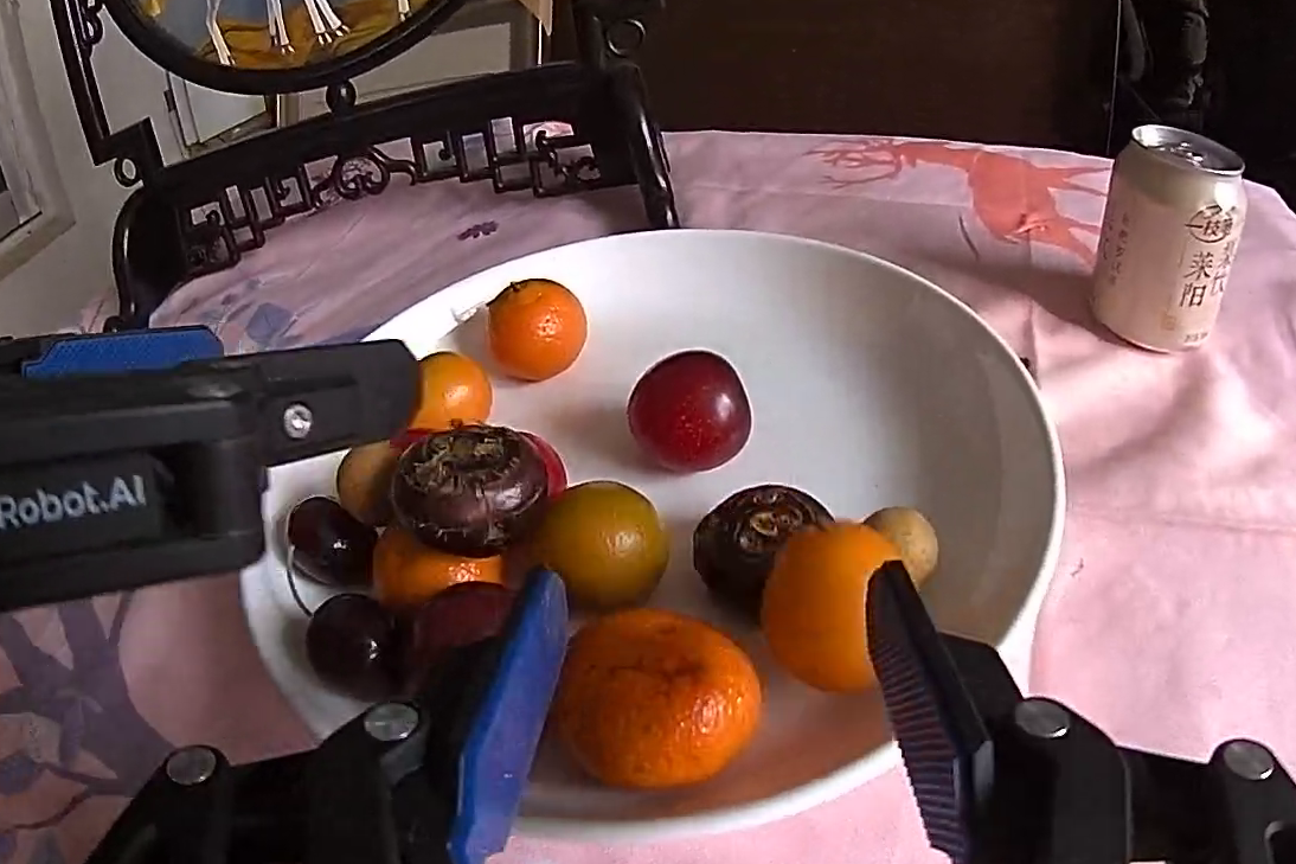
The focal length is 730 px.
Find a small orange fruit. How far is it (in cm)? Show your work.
Pixel: (537, 320)
Endpoints: (487, 330), (586, 330)
Apparent size = 586 - 487 = 99 px
Real size ≈ 3.8 cm
Depth = focal length · real size / apparent size = 730 · 3.8 / 99 = 28.0 cm
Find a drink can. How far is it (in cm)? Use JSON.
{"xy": [1175, 202], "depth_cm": 24.4}
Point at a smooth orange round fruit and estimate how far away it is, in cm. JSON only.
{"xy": [655, 705], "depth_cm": 13.4}
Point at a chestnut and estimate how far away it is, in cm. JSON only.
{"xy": [470, 485], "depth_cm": 16.9}
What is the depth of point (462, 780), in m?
0.071
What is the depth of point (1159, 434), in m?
0.235
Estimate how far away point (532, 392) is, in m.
0.278
